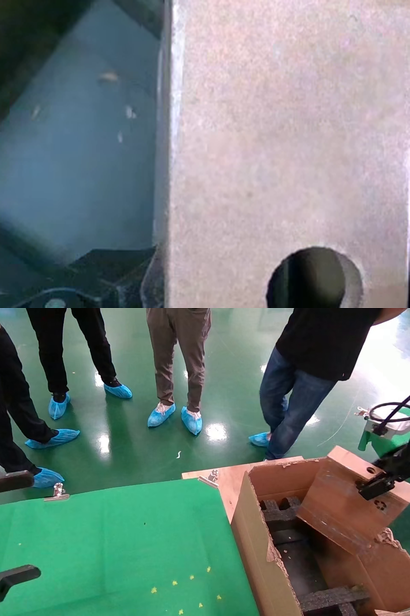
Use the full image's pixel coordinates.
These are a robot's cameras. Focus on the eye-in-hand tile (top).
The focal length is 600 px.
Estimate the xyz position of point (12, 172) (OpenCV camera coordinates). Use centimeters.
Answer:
(-16.0, 1.6, 51.1)

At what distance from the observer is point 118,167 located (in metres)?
0.516

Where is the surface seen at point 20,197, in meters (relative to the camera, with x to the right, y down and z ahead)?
(-0.155, 0.037, 0.514)

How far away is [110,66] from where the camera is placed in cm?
50.6

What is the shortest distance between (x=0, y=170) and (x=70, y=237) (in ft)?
0.263

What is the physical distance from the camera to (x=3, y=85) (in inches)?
20.10

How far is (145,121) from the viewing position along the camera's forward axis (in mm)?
513

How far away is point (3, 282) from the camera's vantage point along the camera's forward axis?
435mm

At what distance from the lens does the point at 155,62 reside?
50.2cm

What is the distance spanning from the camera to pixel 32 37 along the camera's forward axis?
51.0 centimetres

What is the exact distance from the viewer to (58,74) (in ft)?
1.661

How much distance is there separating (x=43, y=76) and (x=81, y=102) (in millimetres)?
37
